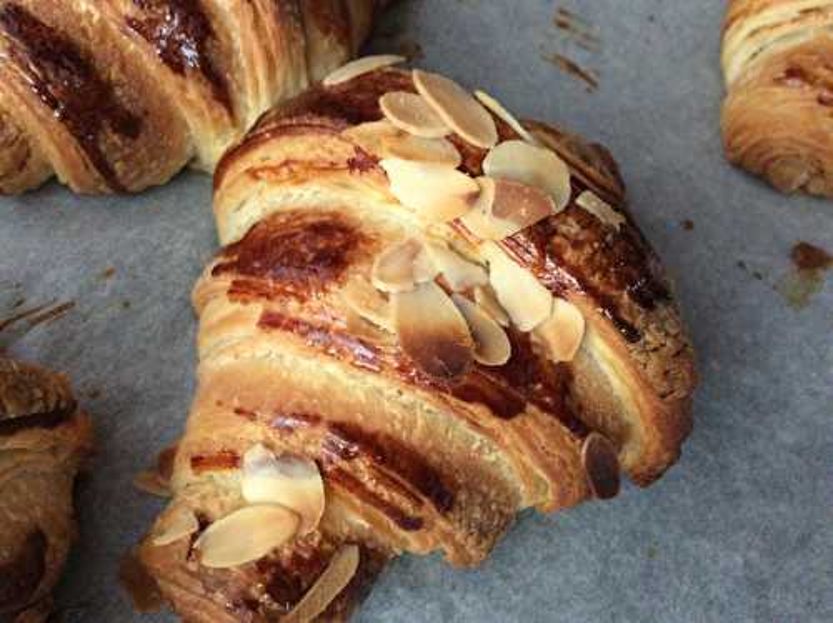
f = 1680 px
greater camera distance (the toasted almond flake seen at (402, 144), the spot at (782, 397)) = spot at (782, 397)
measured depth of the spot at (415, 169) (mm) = 302
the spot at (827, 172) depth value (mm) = 388
